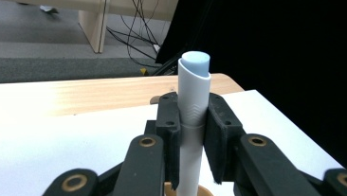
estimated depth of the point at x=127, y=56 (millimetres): 1751
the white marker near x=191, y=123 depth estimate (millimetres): 95
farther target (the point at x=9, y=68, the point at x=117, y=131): point at x=9, y=68
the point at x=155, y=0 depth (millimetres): 1569
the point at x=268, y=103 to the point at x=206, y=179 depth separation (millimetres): 200
